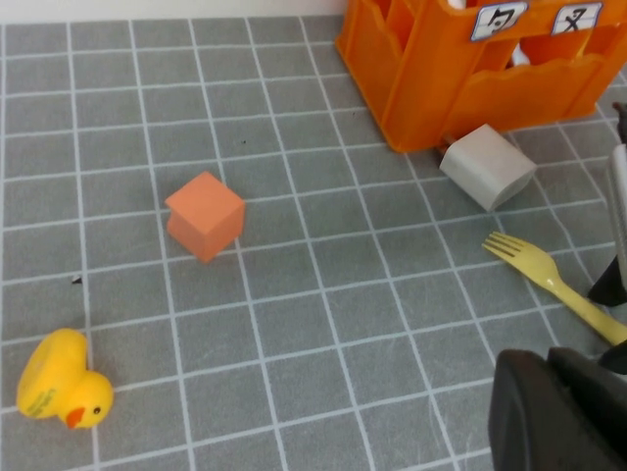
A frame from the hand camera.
Sweeping across the picture rightward, which of the white block at (482, 162) or the yellow duck at (57, 385) gets touched first?
the yellow duck

If the photo were rotated 180 degrees, which side of the white block at (482, 162) would the yellow duck at (57, 385) be on, right or left?
right

Does reaching the yellow duck at (57, 385) with the camera take a longer move than reaching the white block at (482, 162)?
no

Relative to the yellow duck at (57, 385), does the white block at (482, 162) belong to the foreground or the background of the shot?
the background

